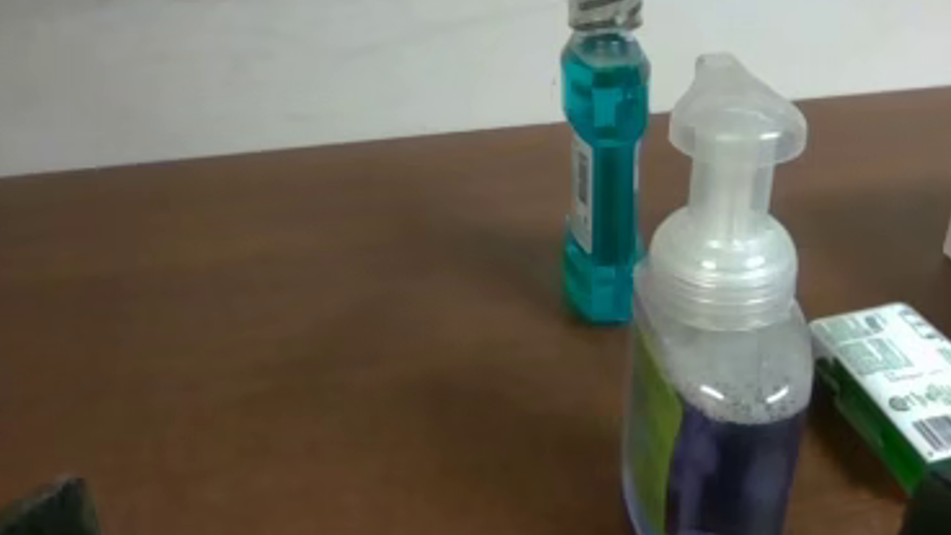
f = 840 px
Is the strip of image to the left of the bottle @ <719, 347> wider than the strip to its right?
yes

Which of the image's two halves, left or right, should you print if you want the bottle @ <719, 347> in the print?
right

